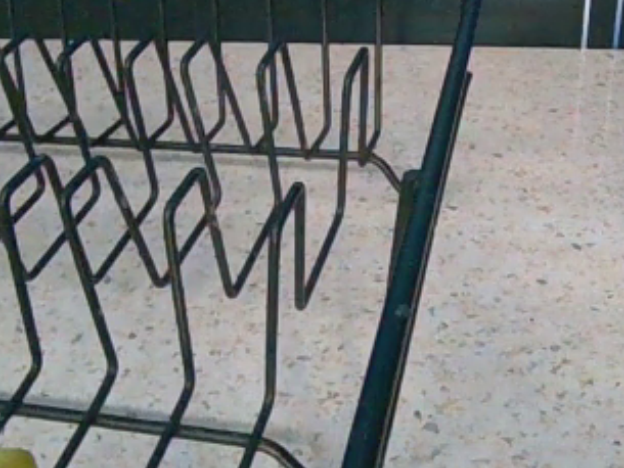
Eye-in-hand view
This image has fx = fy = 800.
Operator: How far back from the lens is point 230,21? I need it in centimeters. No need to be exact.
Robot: 50 centimeters
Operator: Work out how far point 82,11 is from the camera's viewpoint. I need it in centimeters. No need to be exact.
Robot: 52 centimeters
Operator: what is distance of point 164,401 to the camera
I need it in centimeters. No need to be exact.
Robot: 28 centimeters
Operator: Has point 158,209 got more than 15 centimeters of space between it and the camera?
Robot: yes
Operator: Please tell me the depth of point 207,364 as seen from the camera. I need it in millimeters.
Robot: 293 millimeters
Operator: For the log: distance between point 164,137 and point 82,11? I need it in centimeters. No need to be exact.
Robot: 15 centimeters
